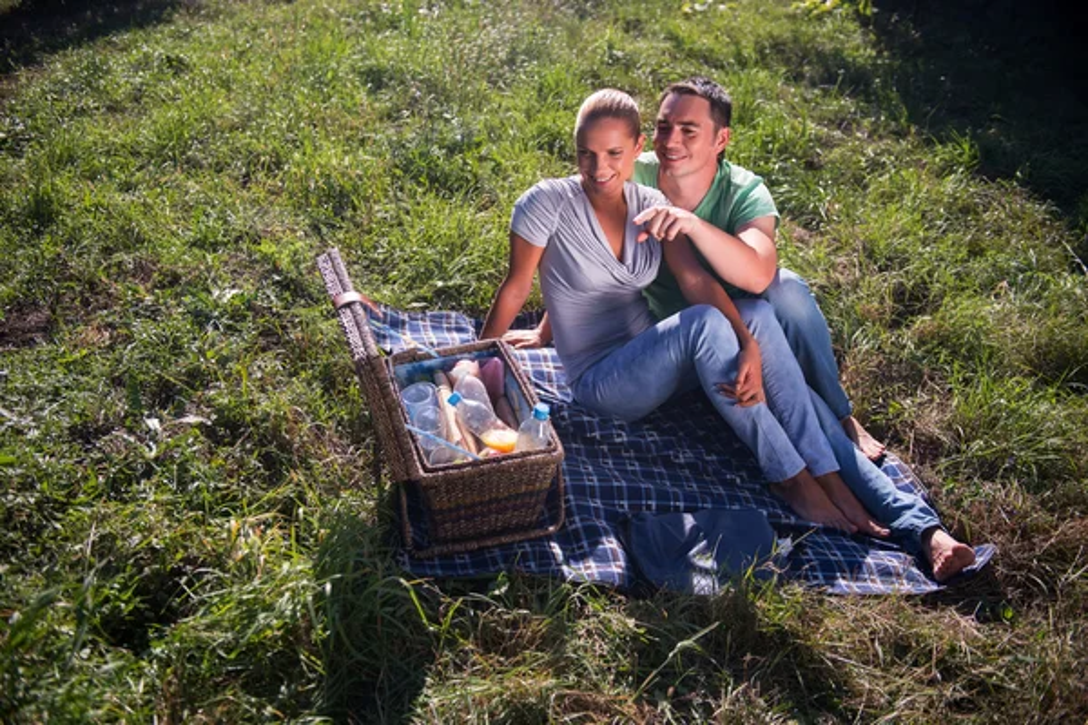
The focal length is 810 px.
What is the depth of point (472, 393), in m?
3.17
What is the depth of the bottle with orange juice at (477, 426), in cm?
309.0
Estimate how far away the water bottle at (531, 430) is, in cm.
292.4
